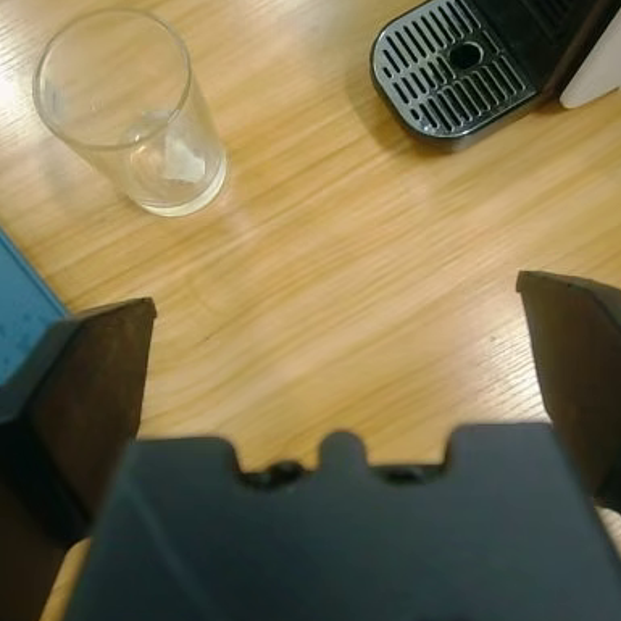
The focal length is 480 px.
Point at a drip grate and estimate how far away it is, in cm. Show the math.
Position in the image: (449, 70)
Edge pixels: (407, 12), (481, 126)
Size in pixels = √((481 − 407)² + (126 − 12)²) = 136 px
Actual size ≈ 7.9 cm
Distance from the camera = focal length × actual size ÷ size in pixels = 480 × 7.9 ÷ 136 = 27.9 cm
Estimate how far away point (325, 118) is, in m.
0.29
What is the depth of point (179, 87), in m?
0.28
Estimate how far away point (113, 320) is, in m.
0.10
